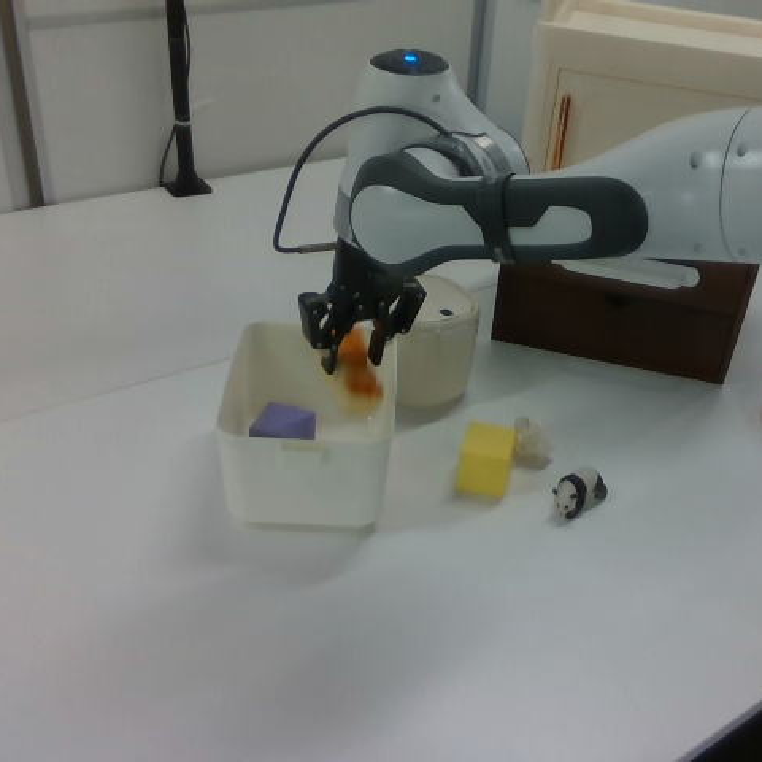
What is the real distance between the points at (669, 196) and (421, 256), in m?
0.203
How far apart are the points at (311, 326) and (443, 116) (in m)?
0.271
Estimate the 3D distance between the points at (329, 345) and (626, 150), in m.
0.431
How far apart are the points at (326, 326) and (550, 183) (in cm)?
39.4
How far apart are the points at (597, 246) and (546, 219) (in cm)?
4.2
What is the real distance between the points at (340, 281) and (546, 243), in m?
0.313
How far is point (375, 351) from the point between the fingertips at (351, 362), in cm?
2.9
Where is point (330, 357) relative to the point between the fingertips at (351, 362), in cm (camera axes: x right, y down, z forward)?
-1.9, -0.5, -3.3
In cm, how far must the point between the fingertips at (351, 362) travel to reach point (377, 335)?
4.2
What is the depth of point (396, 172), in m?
0.765
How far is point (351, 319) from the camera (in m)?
1.006
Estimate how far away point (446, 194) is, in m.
0.741
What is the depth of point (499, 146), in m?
0.832
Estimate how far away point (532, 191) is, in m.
0.706
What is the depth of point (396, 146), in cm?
85.2
